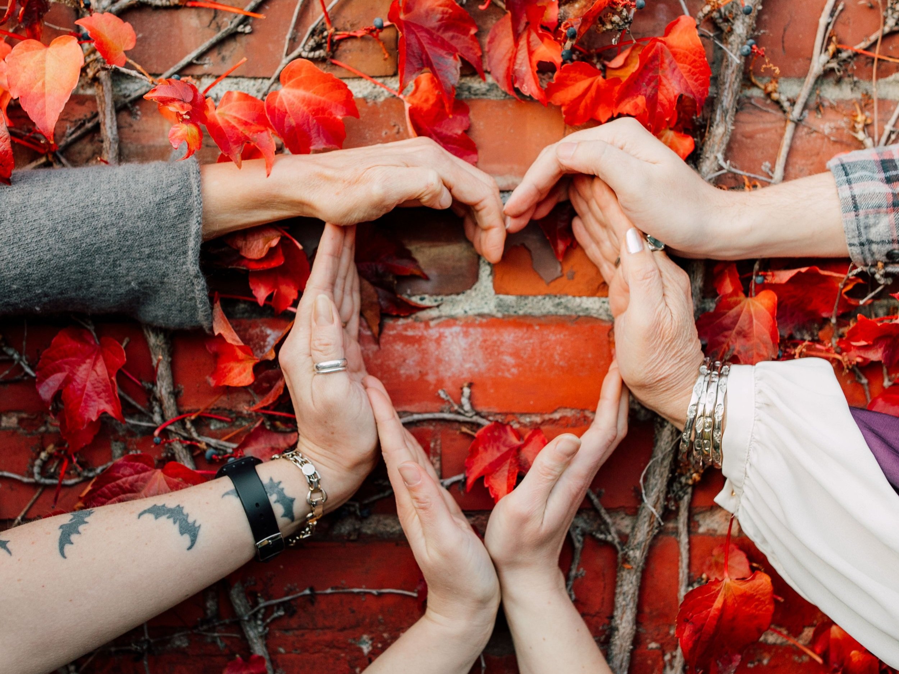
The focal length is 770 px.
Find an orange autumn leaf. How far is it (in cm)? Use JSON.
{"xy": [44, 78], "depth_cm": 45.7}
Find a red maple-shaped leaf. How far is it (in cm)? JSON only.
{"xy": [137, 481], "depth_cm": 52.0}
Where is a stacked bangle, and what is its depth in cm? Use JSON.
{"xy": [705, 418], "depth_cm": 48.8}
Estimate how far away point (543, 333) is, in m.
0.539
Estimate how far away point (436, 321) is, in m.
0.540
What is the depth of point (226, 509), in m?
0.486
